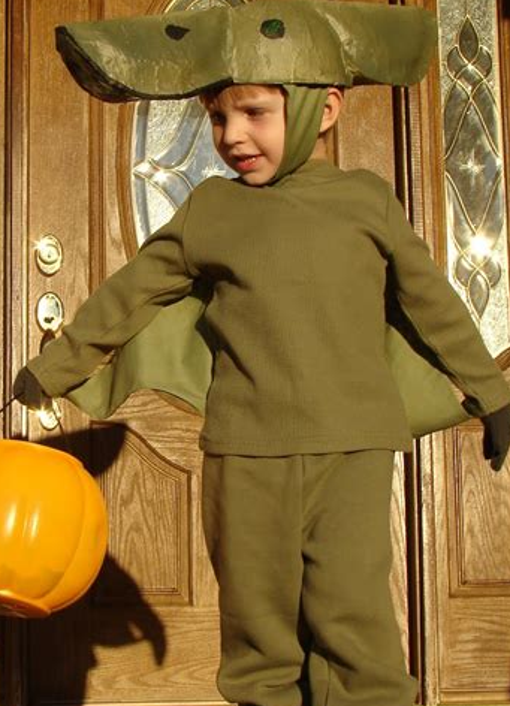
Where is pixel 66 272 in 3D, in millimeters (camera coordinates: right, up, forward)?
(-601, 255, 4694)

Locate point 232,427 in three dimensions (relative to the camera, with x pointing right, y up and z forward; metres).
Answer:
(-0.04, -0.15, 2.88)

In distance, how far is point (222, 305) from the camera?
9.72 feet

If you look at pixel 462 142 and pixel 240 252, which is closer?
pixel 240 252

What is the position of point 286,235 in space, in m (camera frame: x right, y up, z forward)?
(0.06, 0.23, 2.88)

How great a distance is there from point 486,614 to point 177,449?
1110 millimetres

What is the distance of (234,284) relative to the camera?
2932mm

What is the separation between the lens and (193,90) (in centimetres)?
289

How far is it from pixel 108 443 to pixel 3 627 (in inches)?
25.7

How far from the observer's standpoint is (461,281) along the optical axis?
4.79m

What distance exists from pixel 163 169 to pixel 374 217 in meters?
2.01

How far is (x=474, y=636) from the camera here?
4606mm

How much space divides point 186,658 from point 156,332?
1.74 m

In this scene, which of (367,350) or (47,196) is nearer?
(367,350)

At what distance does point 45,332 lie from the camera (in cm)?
464

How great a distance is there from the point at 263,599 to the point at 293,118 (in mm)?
939

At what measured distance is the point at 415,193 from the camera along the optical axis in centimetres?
474

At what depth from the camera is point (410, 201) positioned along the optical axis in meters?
4.74

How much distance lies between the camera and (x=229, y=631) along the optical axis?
288cm

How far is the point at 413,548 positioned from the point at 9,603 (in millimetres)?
1770

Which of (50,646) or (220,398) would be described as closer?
(220,398)
